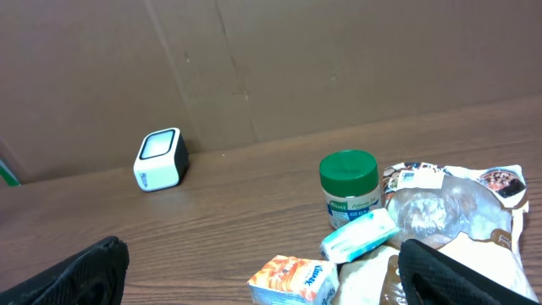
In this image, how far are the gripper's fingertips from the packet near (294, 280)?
0.170m.
